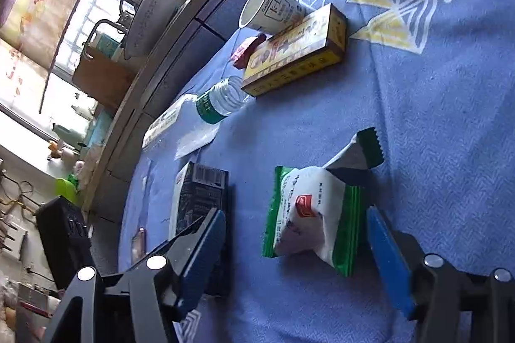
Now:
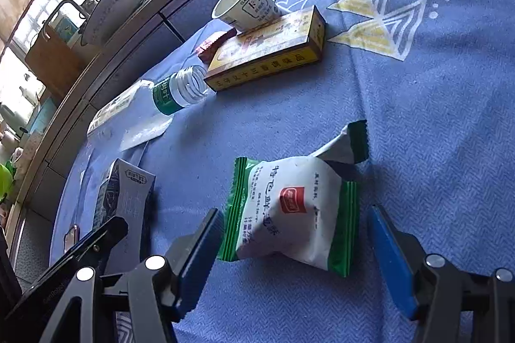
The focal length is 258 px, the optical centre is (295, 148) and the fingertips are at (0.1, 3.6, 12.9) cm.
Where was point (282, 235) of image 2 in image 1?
[306, 236]
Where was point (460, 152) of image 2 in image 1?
[474, 154]
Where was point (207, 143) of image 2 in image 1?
[252, 150]
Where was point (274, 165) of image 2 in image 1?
[297, 174]
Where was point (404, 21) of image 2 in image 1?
[419, 9]
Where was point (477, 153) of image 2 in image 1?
[492, 155]
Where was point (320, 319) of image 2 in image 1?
[342, 310]
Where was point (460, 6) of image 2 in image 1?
out of view
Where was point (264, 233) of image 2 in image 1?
[291, 234]
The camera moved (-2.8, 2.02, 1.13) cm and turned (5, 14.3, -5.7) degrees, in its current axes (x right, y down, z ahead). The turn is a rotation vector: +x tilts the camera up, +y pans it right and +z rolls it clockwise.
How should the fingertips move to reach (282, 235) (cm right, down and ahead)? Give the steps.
In image 1: (306, 236)
Lens distortion: small
With the camera's turn undone = (306, 236) rotated by (-5, -14.3, 5.7) degrees = (229, 262)
Shift in x = 229 − 282 = -53 px
Pixels from centre = 229 − 295 = -66 px
Depth = (focal length × move right − pixels from centre × move ahead) / shift = (258 × (-2.8) − (-66) × 1.13) / (-53) = (-722.4 − (-74.58)) / (-53) = -647.82 / (-53) = 12.2 cm
Right of the camera ≈ -0.6 cm
Down from the camera ≈ 4.3 cm
Offset = (right, down, depth) − fingertips = (-0.6, 4.3, 12.2) − (0.1, 3.6, 12.9) = (-0.7, 0.7, -0.7) cm
Between the fingers? yes
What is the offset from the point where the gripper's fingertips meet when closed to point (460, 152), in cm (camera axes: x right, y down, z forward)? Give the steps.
In image 1: (474, 154)
Lens distortion: noticeable, but triangulation still works here
With the camera's turn undone = (474, 154) rotated by (-5, -14.3, 5.7) degrees = (390, 187)
Shift in x = 390 − 460 = -70 px
Pixels from centre = 390 − 295 = 95 px
Depth = (focal length × move right − pixels from centre × move ahead) / shift = (258 × (-2.8) − 95 × 1.13) / (-70) = (-722.4 − 107.35) / (-70) = -829.75 / (-70) = 11.9 cm
Right of the camera ≈ 9.0 cm
Down from the camera ≈ 0.2 cm
Offset = (right, down, depth) − fingertips = (9.0, 0.2, 11.9) − (0.1, 3.6, 12.9) = (8.9, -3.4, -1.0) cm
Between the fingers? no
